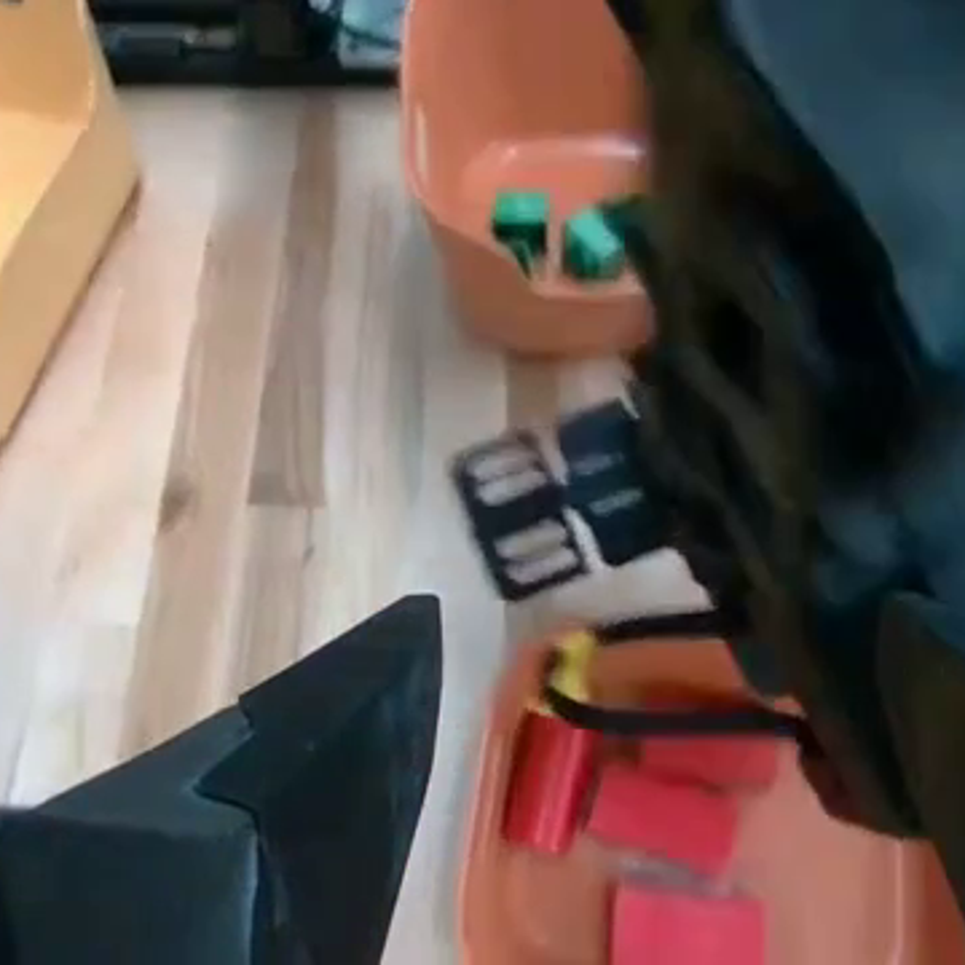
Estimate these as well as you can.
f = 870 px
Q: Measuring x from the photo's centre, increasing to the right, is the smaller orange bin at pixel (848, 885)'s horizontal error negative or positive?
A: positive
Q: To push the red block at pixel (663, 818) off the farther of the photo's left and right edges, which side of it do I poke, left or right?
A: right
